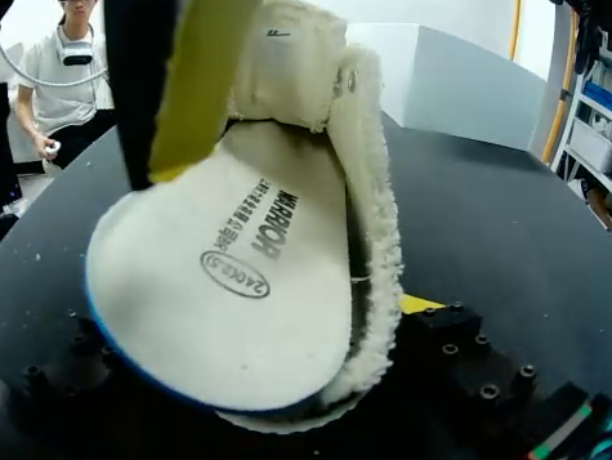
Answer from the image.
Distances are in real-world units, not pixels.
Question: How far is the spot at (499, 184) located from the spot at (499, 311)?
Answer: The estimated distance from the spot at (499, 311) to the spot at (499, 184) is 17.8 centimetres.

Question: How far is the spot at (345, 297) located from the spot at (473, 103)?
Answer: The estimated distance from the spot at (473, 103) to the spot at (345, 297) is 37.4 centimetres.

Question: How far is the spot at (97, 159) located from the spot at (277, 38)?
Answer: The estimated distance from the spot at (277, 38) to the spot at (97, 159) is 20.5 centimetres.

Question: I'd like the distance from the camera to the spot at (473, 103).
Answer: The spot at (473, 103) appears at a camera distance of 30.5 centimetres.

